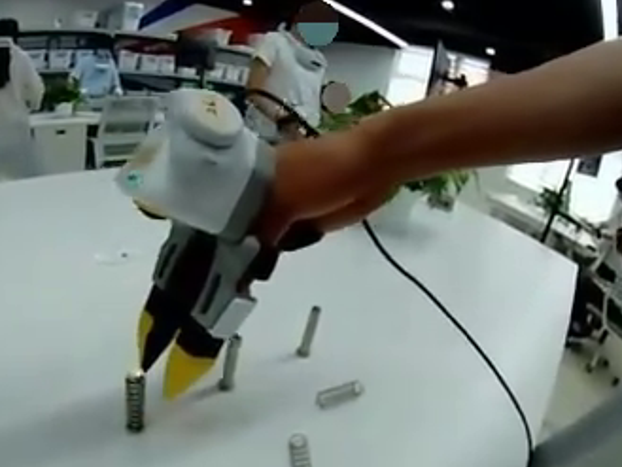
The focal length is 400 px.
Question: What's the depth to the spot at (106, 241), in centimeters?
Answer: 59.1

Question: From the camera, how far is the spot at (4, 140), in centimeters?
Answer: 101.6

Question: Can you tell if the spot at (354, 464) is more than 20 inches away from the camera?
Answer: Nope.

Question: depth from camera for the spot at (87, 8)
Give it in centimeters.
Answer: 441.0

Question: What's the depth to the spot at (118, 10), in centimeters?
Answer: 474.8

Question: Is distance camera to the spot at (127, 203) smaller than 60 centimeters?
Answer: Nope.

